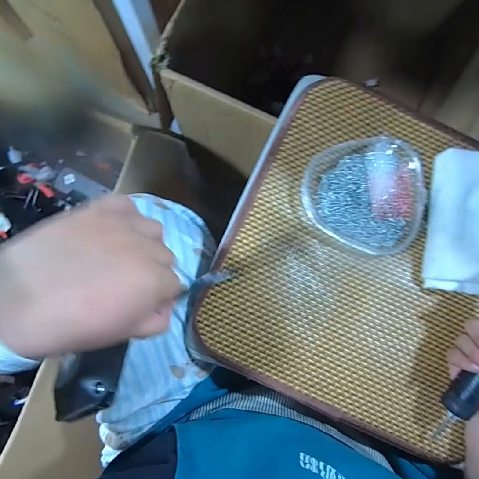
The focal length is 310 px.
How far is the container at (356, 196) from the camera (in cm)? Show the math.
Endpoints: (300, 194), (427, 194)
True size ≈ 15.6 cm
Size in the image = 427 − 300 = 127 px
Depth = focal length × true size ÷ size in the image = 310 × 15.6 ÷ 127 = 38.1 cm
